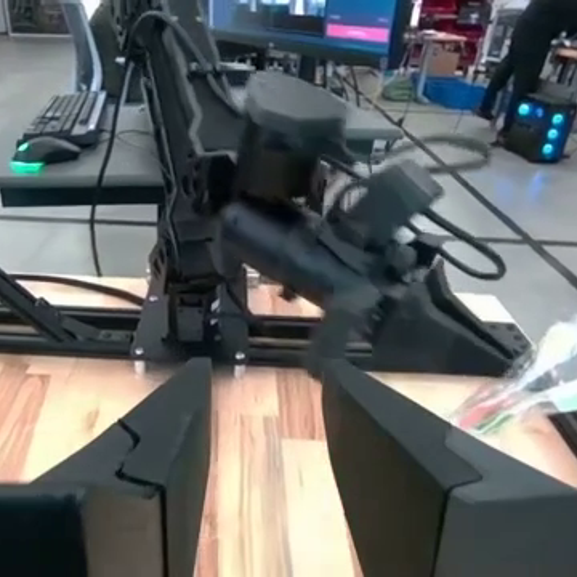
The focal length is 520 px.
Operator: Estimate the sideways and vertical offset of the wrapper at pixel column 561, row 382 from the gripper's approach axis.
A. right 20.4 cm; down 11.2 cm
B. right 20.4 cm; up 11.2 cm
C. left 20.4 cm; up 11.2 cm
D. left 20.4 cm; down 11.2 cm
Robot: A. right 20.4 cm; down 11.2 cm
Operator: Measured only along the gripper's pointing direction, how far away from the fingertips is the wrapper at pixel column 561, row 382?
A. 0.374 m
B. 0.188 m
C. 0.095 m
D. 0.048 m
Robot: B. 0.188 m
